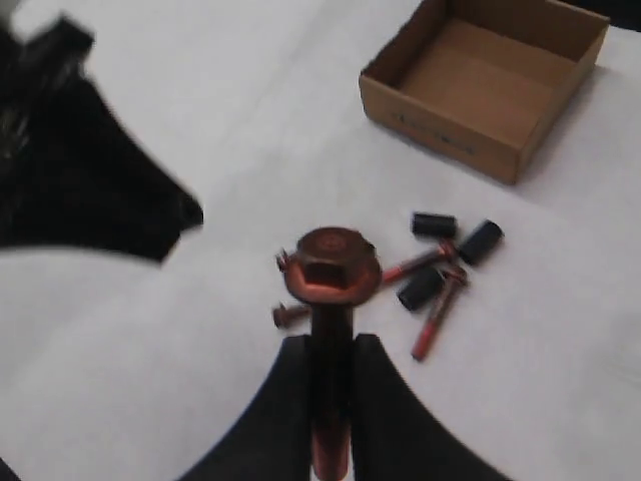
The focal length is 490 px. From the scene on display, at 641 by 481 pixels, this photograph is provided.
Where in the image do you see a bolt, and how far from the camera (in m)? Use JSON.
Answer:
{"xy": [331, 268], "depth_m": 0.088}

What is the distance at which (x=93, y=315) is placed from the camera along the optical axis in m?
0.443

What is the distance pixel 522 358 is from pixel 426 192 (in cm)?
15.1

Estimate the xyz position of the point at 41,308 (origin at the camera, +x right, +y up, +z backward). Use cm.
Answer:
(-26.3, -8.1, -46.0)

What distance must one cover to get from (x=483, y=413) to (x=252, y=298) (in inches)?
7.73

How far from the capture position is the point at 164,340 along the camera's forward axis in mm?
416

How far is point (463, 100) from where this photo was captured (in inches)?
17.86

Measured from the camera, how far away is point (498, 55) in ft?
1.538

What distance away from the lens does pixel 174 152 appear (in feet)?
1.658

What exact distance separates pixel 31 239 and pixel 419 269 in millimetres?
282

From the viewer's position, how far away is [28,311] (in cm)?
46.1

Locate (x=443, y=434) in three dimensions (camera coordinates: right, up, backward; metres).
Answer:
(0.018, -0.034, -0.078)

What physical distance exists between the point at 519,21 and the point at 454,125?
14.5 cm

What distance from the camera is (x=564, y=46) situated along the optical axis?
445 millimetres

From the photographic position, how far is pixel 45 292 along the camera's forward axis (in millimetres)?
466

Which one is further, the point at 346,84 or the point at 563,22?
the point at 346,84

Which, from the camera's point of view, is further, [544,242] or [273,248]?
[273,248]

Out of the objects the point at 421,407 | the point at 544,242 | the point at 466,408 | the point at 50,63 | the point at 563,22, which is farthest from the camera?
the point at 563,22
